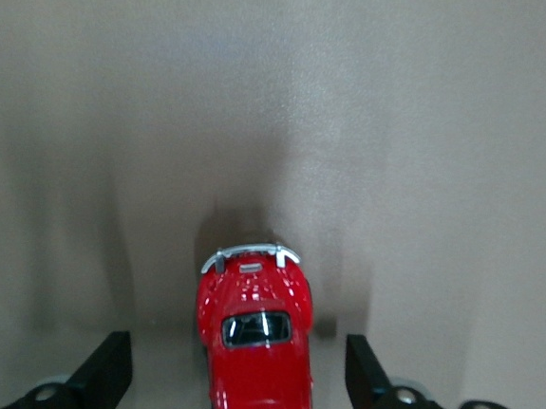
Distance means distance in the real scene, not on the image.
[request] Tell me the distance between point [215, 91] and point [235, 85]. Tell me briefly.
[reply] Best guess: 0.3 inches.
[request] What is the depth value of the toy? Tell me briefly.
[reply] Estimated at 4.8 inches.
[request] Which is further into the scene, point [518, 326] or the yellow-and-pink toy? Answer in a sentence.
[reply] I don't see the yellow-and-pink toy anywhere in the frame.
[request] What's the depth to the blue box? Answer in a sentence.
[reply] I don't see the blue box anywhere in the frame.
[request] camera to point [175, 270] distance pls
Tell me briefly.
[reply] 6.0 inches from the camera.
